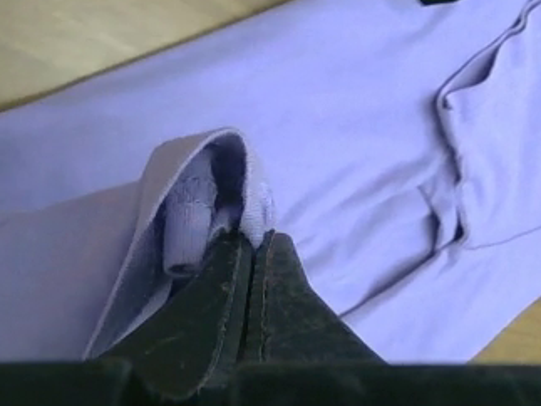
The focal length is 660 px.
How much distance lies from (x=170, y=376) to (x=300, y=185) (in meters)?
0.236

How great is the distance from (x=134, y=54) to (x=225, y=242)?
5.33 inches

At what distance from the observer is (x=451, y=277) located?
1.231ft

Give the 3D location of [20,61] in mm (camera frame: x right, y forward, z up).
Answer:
(-85, 223, 48)

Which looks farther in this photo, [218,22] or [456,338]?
[456,338]

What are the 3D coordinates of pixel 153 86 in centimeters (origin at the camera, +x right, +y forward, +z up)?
(-4.5, 24.9, 4.4)

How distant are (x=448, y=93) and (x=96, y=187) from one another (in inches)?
7.45

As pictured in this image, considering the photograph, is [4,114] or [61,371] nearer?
[61,371]

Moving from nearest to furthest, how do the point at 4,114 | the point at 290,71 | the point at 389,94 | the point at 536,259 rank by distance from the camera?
the point at 4,114, the point at 290,71, the point at 389,94, the point at 536,259

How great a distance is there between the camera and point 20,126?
0.743 ft

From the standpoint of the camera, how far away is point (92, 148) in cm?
24.2

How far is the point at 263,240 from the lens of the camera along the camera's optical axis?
13.6cm

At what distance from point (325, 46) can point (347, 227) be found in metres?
0.093

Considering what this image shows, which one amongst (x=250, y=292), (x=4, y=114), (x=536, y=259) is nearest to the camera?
(x=250, y=292)

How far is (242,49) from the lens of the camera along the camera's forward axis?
0.883ft

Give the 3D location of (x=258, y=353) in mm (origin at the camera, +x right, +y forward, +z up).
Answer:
(-1, 83, -19)

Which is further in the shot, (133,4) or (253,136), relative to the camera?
(253,136)

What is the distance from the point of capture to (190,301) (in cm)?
10.2

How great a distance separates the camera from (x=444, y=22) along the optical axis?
32.5cm

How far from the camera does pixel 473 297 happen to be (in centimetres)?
39.3

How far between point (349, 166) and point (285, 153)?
0.135ft

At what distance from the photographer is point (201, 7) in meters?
0.256

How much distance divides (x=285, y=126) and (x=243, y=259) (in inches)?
6.90
